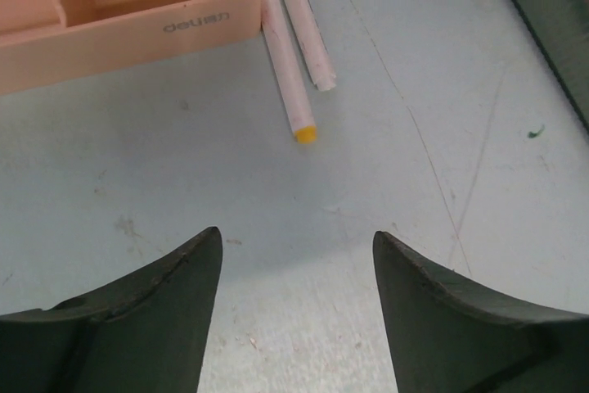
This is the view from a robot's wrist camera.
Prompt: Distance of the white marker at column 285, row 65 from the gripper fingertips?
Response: 9.7 cm

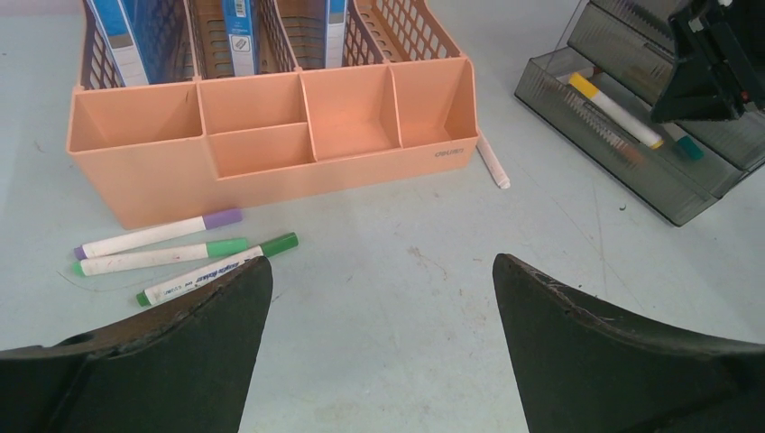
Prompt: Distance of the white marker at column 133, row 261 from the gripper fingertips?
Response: 23.5 cm

